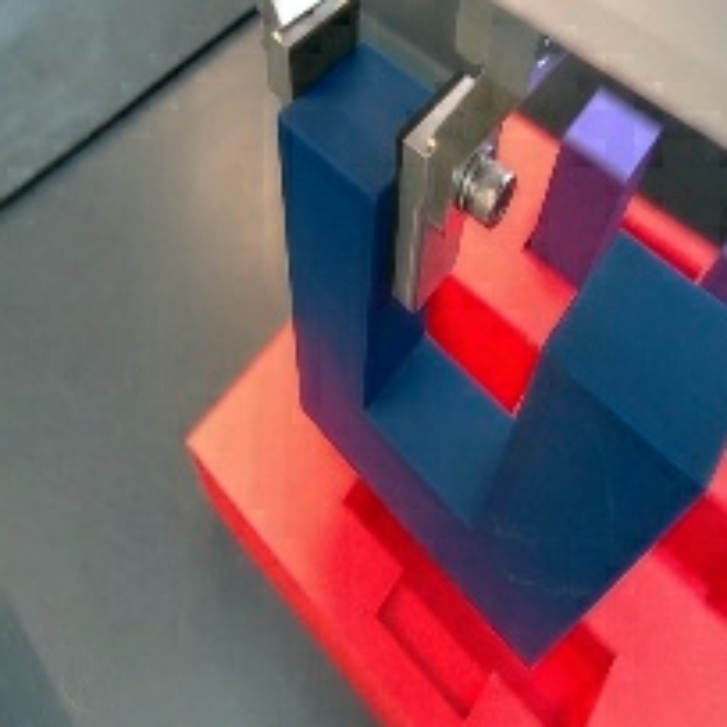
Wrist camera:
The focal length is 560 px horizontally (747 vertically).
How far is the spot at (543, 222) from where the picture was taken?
Approx. 0.268 metres.
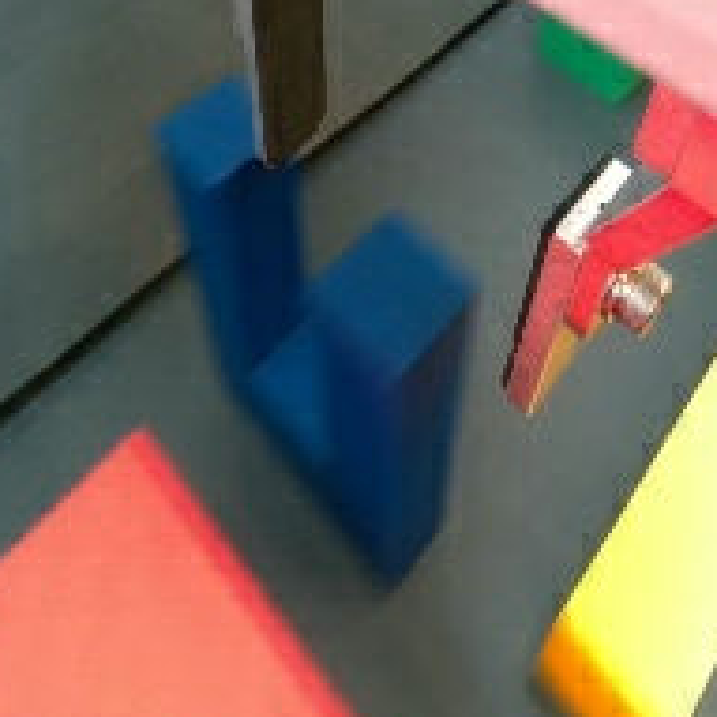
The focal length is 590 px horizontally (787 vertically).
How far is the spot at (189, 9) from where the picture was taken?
Approx. 0.278 metres.
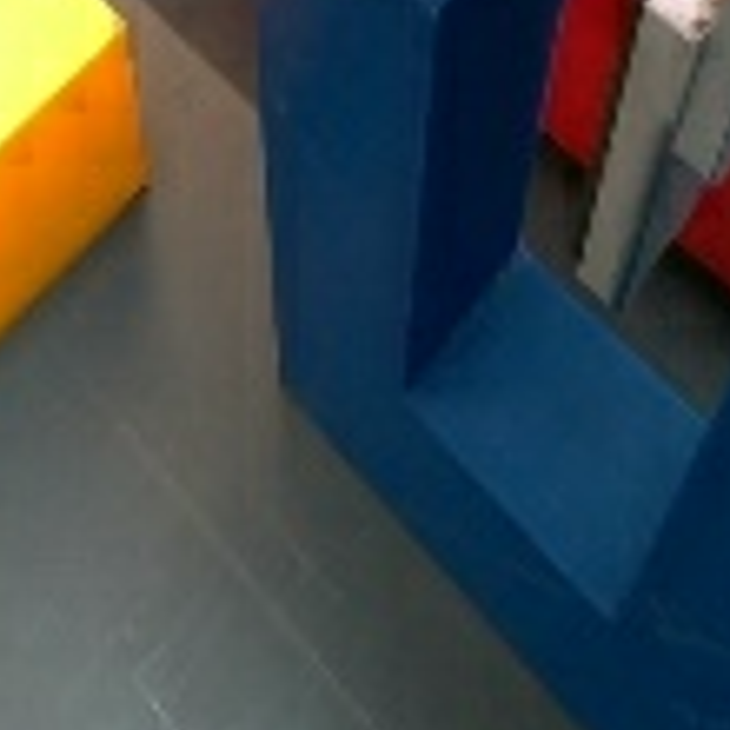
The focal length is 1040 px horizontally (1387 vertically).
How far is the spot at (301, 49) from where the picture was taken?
Approx. 0.132 metres.
